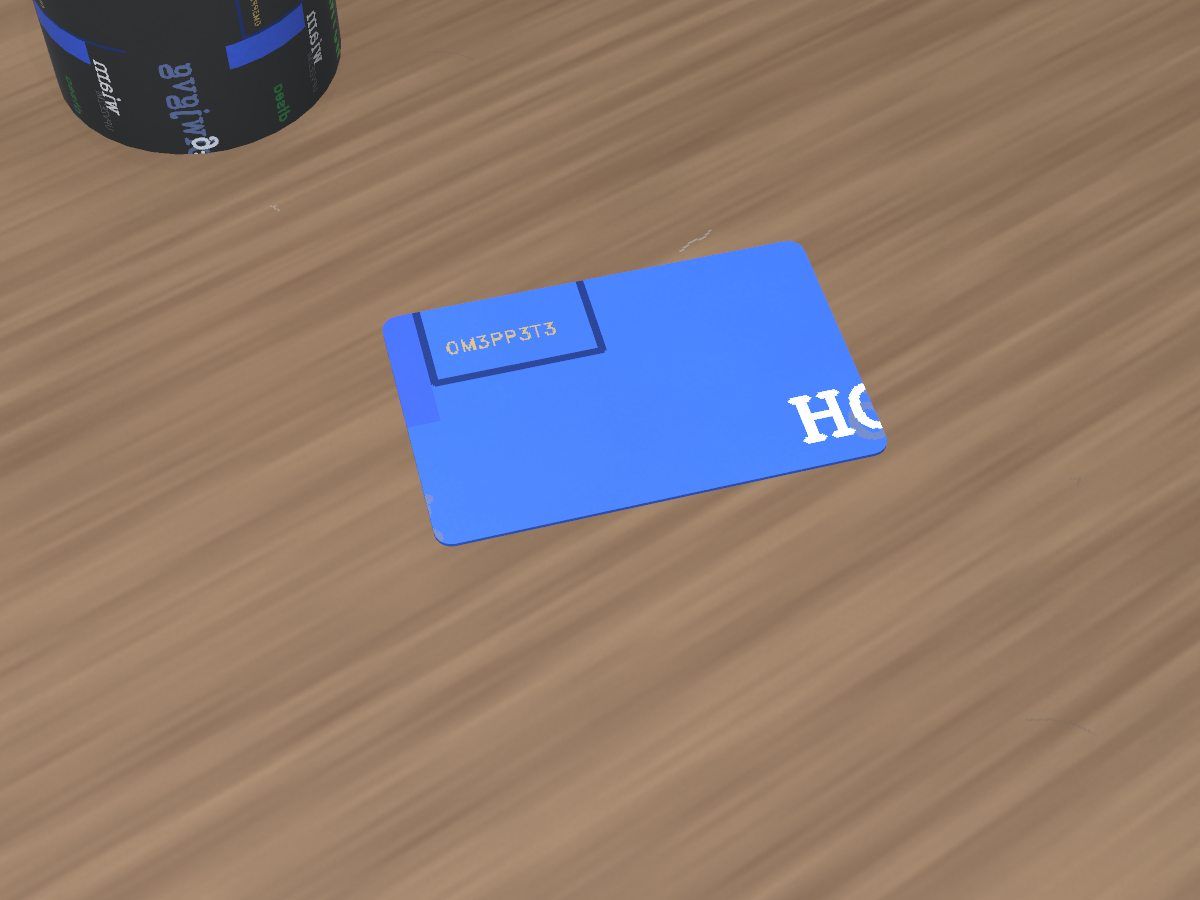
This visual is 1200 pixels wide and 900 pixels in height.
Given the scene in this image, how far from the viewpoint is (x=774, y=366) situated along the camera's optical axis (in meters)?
0.348

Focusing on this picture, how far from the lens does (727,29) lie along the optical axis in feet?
1.326

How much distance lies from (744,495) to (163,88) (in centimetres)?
13.9

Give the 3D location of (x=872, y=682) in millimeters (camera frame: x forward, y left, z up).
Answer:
(310, -46, -40)

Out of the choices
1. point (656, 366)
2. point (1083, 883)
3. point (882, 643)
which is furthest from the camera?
point (656, 366)

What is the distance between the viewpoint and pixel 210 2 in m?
0.342

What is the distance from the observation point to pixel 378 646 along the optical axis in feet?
1.026

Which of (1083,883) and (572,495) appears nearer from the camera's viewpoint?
(1083,883)

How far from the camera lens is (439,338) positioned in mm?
351

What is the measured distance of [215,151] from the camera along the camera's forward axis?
37.2 centimetres

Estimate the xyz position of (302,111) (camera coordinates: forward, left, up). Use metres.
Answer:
(0.377, 0.062, 0.070)

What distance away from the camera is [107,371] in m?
0.346

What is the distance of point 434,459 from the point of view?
0.335 meters

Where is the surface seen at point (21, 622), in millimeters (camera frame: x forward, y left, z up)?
(314, 100, -30)

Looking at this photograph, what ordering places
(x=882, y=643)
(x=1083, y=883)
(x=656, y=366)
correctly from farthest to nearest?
1. (x=656, y=366)
2. (x=882, y=643)
3. (x=1083, y=883)

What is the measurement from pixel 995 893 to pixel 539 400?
12.2cm

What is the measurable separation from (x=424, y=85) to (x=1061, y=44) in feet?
0.462

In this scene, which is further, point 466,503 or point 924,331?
point 924,331

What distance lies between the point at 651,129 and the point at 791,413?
0.079 meters

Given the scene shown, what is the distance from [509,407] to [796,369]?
55mm

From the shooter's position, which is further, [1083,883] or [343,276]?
[343,276]

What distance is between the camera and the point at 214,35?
34.8 cm

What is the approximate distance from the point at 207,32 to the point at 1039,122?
174 mm
